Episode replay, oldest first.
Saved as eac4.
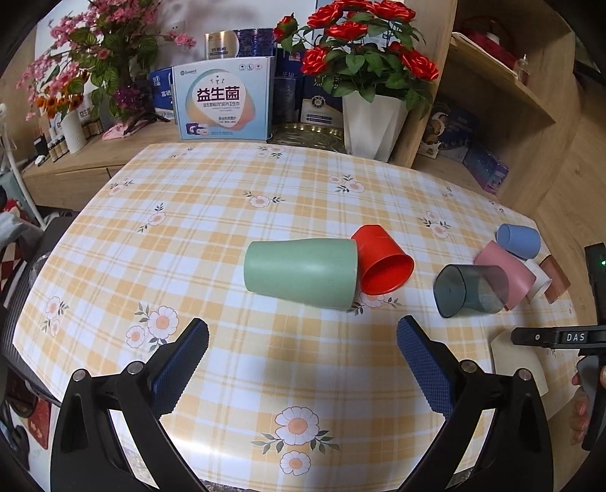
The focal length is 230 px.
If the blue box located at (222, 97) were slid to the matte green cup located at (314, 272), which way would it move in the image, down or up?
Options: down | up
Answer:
down
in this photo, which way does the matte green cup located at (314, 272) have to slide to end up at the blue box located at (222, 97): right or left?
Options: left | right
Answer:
left
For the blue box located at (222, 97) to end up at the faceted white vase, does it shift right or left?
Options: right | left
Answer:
right
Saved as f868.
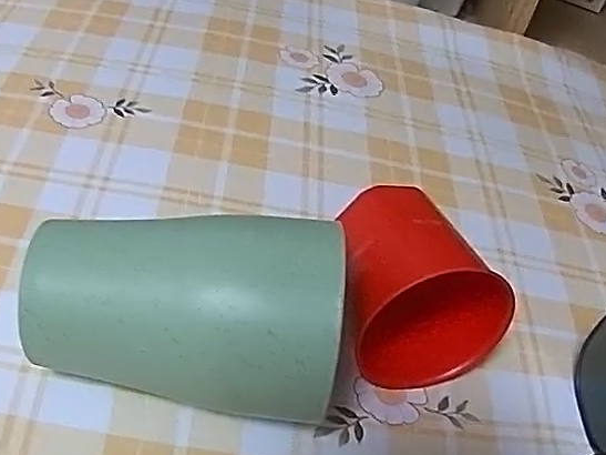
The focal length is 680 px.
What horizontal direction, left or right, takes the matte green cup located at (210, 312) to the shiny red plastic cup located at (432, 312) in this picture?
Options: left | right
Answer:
right
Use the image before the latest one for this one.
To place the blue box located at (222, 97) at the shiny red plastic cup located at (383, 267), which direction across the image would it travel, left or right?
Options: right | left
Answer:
right
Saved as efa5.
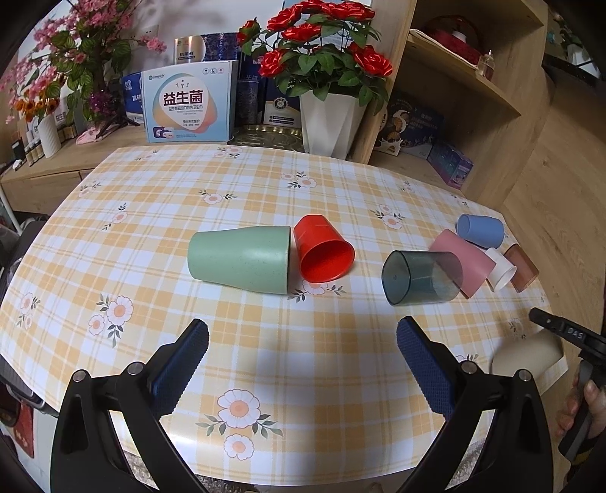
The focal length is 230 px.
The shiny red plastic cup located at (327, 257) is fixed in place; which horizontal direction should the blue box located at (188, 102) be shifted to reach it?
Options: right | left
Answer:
right
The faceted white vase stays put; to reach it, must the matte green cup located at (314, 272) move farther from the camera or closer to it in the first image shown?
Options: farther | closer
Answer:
farther
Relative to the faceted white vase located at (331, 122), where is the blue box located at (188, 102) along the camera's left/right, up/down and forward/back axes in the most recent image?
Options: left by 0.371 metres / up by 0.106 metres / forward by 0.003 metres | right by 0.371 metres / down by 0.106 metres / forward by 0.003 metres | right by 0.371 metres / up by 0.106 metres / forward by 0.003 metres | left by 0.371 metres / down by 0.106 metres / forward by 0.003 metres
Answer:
left by 0.371 metres / up by 0.106 metres / forward by 0.003 metres
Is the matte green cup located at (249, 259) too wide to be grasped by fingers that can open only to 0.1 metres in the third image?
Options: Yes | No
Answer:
No
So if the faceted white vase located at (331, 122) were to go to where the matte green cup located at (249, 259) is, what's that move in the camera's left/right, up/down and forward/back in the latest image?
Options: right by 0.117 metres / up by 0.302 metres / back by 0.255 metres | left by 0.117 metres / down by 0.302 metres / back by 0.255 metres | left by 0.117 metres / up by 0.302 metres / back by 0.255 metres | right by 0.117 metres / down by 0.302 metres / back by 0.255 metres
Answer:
left by 0.117 metres / down by 0.302 metres / back by 0.255 metres
